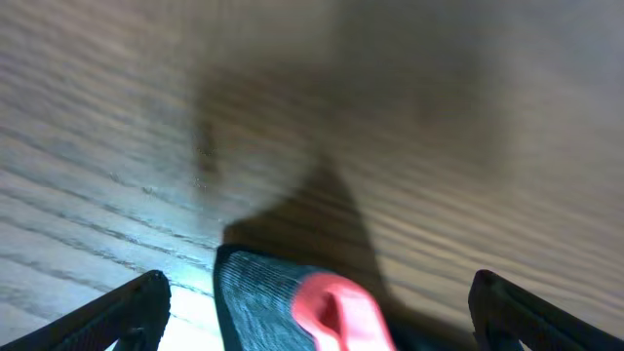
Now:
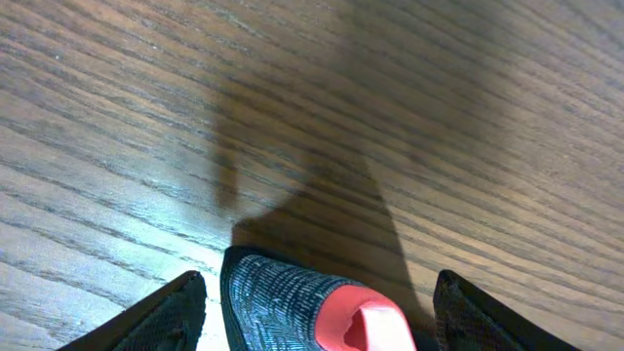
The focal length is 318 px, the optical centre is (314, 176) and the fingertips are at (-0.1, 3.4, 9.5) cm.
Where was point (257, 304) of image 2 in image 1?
[246, 292]
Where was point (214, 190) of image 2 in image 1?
[205, 195]
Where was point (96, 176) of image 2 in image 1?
[102, 186]
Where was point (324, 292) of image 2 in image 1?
[300, 276]
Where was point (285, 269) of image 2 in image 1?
[269, 262]
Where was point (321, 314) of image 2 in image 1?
[298, 296]
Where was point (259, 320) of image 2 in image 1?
[247, 306]
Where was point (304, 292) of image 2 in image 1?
[285, 278]
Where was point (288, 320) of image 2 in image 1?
[272, 304]
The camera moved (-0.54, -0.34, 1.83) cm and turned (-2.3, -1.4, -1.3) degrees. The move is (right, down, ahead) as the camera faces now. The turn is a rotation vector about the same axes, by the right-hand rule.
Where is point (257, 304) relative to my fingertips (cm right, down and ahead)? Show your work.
Same point in image 1: (246, 292)
Lens distortion: small
With the camera's turn undone = (246, 292) rotated by (2.3, 1.4, 1.3) degrees = (253, 276)
Parallax in y = 276 - 304 = -28 px
Pixels from centre = 276 - 176 = 100 px
Depth = (focal length * move down - pixels from centre * move ahead) / parallax = (318 * (-0.34) - 100 * 1.83) / (-28) = (-108.12 - 183) / (-28) = -291.12 / (-28) = 10.4 cm
Right of the camera = (x - centre x) * depth / focal length = (257 - 314) * 10.4 / 318 = -1.9 cm
Down from the camera = (y - centre y) * depth / focal length = (304 - 176) * 10.4 / 318 = 4.2 cm
Offset = (right, down, depth) - fingertips = (-1.9, 4.2, 10.4) - (-0.1, 3.4, 9.5) = (-1.8, 0.8, 0.9) cm
Between the fingers? maybe
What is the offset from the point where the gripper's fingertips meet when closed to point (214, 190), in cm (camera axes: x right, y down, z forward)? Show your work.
Same point in image 1: (205, 195)
Lens distortion: small
With the camera's turn undone = (205, 195) rotated by (2.3, 1.4, 1.3) degrees = (214, 180)
Parallax in y = 180 - 190 = -10 px
Pixels from centre = 180 - 176 = 4 px
Depth = (focal length * move down - pixels from centre * move ahead) / parallax = (318 * (-0.34) - 4 * 1.83) / (-10) = (-108.12 - 7.32) / (-10) = -115.44 / (-10) = 11.5 cm
Right of the camera = (x - centre x) * depth / focal length = (214 - 314) * 11.5 / 318 = -3.6 cm
Down from the camera = (y - centre y) * depth / focal length = (190 - 176) * 11.5 / 318 = 0.5 cm
Offset = (right, down, depth) - fingertips = (-3.6, 0.5, 11.5) - (-0.1, 3.4, 9.5) = (-3.5, -2.9, 2.0) cm
Between the fingers? no
